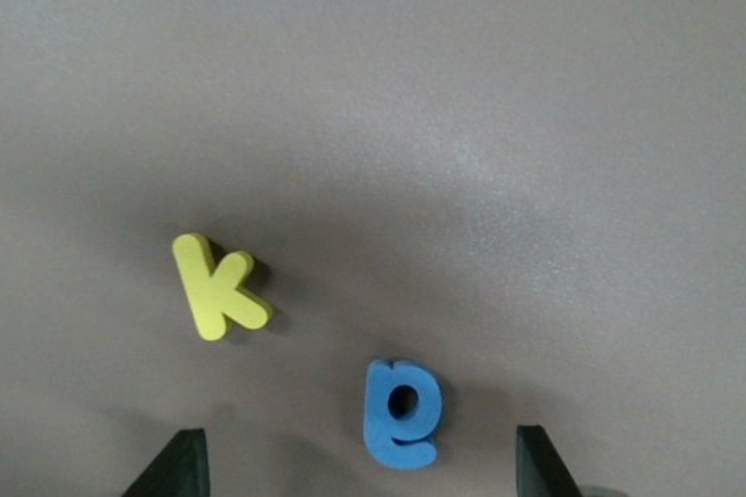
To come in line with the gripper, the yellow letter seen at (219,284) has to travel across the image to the right.
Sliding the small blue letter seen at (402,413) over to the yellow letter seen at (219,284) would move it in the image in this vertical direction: up.
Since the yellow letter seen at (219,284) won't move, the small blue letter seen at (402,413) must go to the left in the image to meet it.
